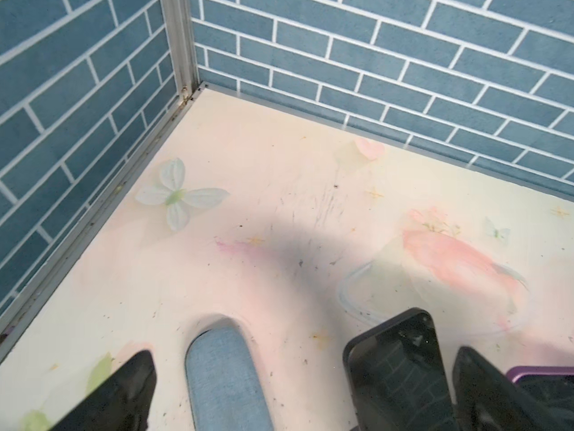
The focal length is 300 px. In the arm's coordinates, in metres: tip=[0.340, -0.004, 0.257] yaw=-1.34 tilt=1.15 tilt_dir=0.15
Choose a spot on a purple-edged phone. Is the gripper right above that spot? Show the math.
Purple-edged phone: pixel (565, 389)
Spot straight below the gripper: (253, 419)
Error right in the picture ≈ 0.216 m
Error up in the picture ≈ 0.010 m
Picture right, in the arm's axes = (cos(yaw), sin(yaw)) = (cos(-1.34), sin(-1.34)) = (0.229, -0.973)
Picture up, in the arm's axes = (-sin(yaw), cos(yaw)) = (0.973, 0.229)
Move = error right · picture right + error up · picture up = 0.216 · (0.229, -0.973) + 0.010 · (0.973, 0.229) = (0.059, -0.208) m
Goal = tip + move = (0.340, -0.004) + (0.059, -0.208) = (0.399, -0.212) m
Distance to move = √(0.059² + (-0.208)²) = 0.216 m
Lined up (within 0.02 m)? 0.216 ≥ 0.02, so no
